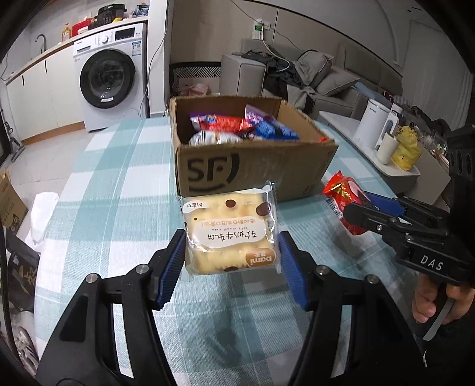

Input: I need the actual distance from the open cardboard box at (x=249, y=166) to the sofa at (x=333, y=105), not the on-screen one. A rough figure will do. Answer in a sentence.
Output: The distance of the open cardboard box at (x=249, y=166) from the sofa at (x=333, y=105) is about 77 in.
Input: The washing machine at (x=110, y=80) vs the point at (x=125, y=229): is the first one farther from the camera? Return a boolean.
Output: True
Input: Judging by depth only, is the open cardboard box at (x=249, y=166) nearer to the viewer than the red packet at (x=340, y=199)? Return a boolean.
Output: False
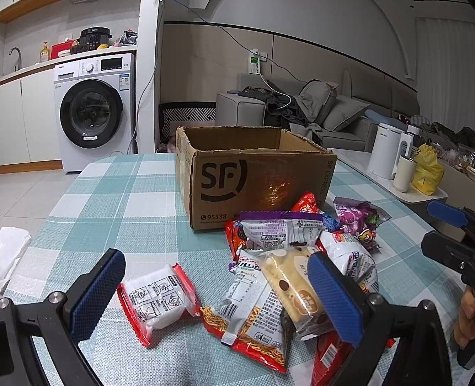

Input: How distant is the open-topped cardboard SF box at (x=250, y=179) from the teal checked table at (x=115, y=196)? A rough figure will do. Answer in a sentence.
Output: The distance of the teal checked table at (x=115, y=196) from the open-topped cardboard SF box at (x=250, y=179) is about 11 in.
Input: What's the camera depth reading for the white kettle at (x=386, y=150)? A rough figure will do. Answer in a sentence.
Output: Looking through the camera, the white kettle at (x=386, y=150) is about 38 in away.
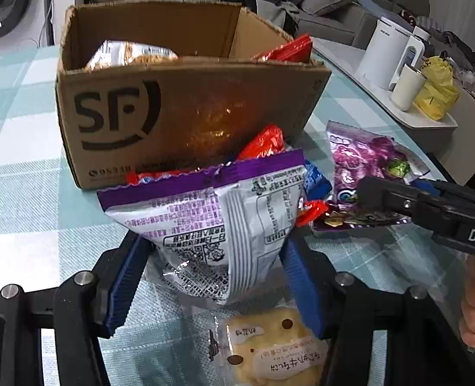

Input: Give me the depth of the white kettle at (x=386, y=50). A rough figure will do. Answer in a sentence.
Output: In camera coordinates, the white kettle at (x=386, y=50) has a depth of 33 in.
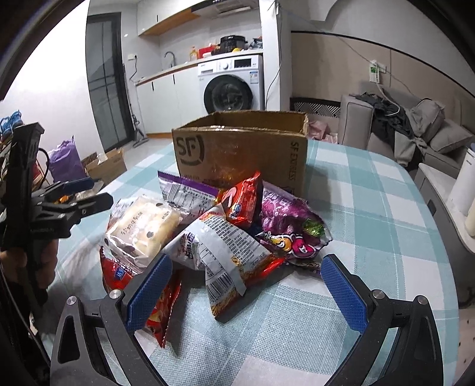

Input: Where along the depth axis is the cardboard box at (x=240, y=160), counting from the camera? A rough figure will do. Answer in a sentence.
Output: From the look of it, the cardboard box at (x=240, y=160) is 10 in from the camera.
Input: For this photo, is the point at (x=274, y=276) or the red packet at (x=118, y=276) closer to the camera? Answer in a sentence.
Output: For the point at (x=274, y=276) versus the red packet at (x=118, y=276), closer to the camera is the red packet at (x=118, y=276).
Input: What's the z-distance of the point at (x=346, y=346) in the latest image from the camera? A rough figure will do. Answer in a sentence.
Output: The point at (x=346, y=346) in the latest image is at a depth of 4 in.
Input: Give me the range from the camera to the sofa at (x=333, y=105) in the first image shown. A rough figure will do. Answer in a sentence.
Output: From where the picture was taken, the sofa at (x=333, y=105) in the first image shown is about 64 in away.
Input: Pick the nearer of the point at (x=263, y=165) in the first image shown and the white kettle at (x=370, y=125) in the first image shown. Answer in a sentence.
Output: Measured from the camera, the closer of the point at (x=263, y=165) in the first image shown and the white kettle at (x=370, y=125) in the first image shown is the point at (x=263, y=165) in the first image shown.
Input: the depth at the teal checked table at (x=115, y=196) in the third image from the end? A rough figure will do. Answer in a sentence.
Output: Relative to the camera, the teal checked table at (x=115, y=196) in the third image from the end sits at a depth of 16 in.
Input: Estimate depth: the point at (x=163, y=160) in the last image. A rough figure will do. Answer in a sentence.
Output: The image puts the point at (x=163, y=160) in the last image at a depth of 18 in.
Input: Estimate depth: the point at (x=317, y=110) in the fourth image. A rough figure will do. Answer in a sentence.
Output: The point at (x=317, y=110) in the fourth image appears at a camera distance of 69 in.
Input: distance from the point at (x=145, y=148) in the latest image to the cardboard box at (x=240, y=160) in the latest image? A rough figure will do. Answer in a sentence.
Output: In the real scene, the point at (x=145, y=148) in the latest image and the cardboard box at (x=240, y=160) in the latest image are separated by 93 in, point to point.
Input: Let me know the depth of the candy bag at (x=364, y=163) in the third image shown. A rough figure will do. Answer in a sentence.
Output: The candy bag at (x=364, y=163) in the third image shown lies at roughly 8 in from the camera.
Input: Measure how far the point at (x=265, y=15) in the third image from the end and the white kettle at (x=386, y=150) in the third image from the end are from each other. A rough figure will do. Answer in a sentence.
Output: A string stretched from the point at (x=265, y=15) in the third image from the end to the white kettle at (x=386, y=150) in the third image from the end would measure 83 in.
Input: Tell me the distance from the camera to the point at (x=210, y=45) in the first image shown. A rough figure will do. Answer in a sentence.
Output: The point at (x=210, y=45) in the first image shown lies at roughly 67 in from the camera.
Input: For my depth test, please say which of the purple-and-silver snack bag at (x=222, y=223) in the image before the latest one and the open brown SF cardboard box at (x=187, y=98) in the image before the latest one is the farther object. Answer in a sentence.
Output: Between the open brown SF cardboard box at (x=187, y=98) in the image before the latest one and the purple-and-silver snack bag at (x=222, y=223) in the image before the latest one, the one that lies farther from the camera is the open brown SF cardboard box.
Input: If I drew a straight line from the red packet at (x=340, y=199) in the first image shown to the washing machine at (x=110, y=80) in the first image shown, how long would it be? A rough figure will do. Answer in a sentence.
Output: Between the red packet at (x=340, y=199) in the first image shown and the washing machine at (x=110, y=80) in the first image shown, the distance is 79 in.
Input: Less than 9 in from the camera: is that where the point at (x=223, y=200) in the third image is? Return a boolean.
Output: True
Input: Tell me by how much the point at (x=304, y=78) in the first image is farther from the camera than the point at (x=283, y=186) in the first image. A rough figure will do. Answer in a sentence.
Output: From the viewpoint, the point at (x=304, y=78) in the first image is farther than the point at (x=283, y=186) in the first image by approximately 50 in.
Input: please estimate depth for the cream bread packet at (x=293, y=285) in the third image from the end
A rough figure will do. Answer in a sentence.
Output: The cream bread packet at (x=293, y=285) in the third image from the end is at a depth of 7 in.
